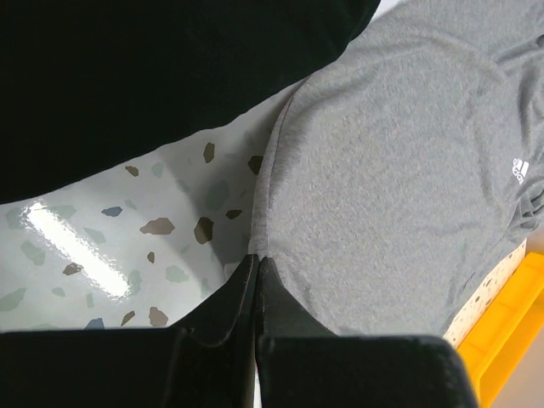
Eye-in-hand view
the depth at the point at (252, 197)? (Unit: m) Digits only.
0.259

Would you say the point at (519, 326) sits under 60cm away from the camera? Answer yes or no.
no

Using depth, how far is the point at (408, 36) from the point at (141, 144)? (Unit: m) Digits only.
0.283

